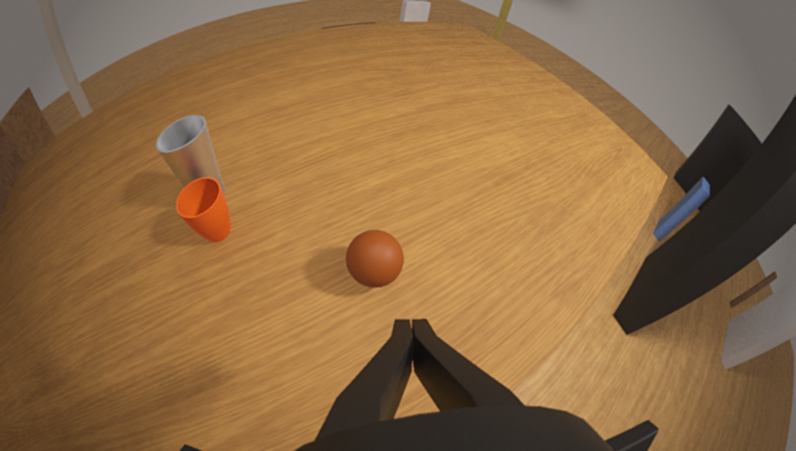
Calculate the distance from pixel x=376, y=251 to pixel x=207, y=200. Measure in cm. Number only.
21.5
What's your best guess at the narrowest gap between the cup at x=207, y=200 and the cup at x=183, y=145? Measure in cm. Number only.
1.0
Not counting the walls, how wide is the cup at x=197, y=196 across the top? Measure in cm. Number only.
5.2
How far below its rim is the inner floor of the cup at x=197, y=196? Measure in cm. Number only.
6.2
